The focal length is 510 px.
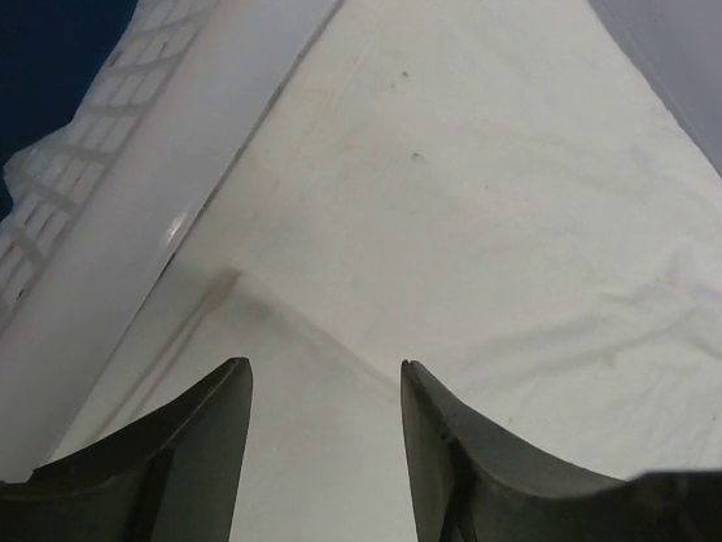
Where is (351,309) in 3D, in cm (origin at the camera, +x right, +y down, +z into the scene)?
(-0.4, 1.7, 22.0)

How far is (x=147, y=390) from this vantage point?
18.1cm

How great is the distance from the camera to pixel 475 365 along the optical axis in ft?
0.856

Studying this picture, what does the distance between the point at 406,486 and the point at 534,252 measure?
13.9cm

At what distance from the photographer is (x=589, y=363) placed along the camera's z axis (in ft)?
1.017

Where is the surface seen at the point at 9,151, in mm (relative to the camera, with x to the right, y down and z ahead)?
(-84, -29, 119)

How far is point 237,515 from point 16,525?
0.179 m

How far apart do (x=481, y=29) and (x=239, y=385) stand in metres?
0.198

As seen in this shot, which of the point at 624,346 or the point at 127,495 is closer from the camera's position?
the point at 127,495

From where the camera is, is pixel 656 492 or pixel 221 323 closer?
pixel 656 492

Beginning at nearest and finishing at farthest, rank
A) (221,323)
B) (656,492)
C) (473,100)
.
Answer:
1. (656,492)
2. (221,323)
3. (473,100)

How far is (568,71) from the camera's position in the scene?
26.9 cm

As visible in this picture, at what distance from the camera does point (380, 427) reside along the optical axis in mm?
236

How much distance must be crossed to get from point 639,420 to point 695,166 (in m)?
0.176

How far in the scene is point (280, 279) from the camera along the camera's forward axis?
0.202 m

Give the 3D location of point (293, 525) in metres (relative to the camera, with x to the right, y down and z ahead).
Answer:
(-0.030, 0.113, 0.219)

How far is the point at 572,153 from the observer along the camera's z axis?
0.913 feet

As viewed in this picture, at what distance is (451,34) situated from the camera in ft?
0.750

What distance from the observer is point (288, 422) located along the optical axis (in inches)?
8.32

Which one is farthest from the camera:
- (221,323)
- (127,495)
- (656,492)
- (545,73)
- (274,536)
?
(545,73)

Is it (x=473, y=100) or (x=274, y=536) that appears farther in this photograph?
(x=473, y=100)

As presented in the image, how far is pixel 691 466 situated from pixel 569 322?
0.692ft

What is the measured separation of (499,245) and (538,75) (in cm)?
8.8
